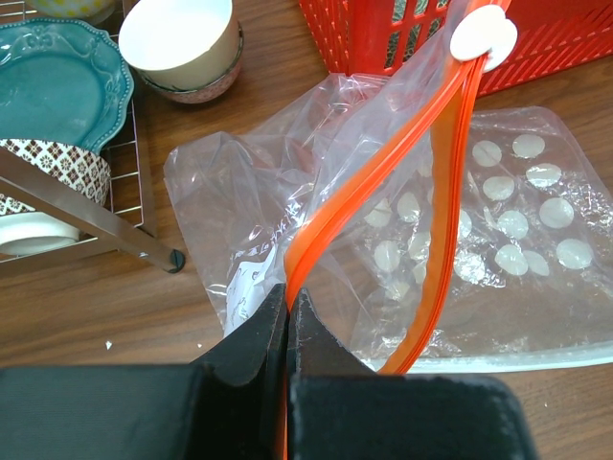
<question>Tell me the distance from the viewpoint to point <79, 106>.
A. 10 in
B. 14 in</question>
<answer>B</answer>
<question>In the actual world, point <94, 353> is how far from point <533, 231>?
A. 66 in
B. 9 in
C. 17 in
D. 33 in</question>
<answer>C</answer>
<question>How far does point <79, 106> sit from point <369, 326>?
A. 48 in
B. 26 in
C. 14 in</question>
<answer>C</answer>
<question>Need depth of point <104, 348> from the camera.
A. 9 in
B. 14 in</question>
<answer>B</answer>
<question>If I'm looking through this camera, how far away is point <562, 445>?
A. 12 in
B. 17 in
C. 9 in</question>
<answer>A</answer>
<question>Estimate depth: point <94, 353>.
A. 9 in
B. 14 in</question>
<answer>B</answer>
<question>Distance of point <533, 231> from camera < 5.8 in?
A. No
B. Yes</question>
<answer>A</answer>
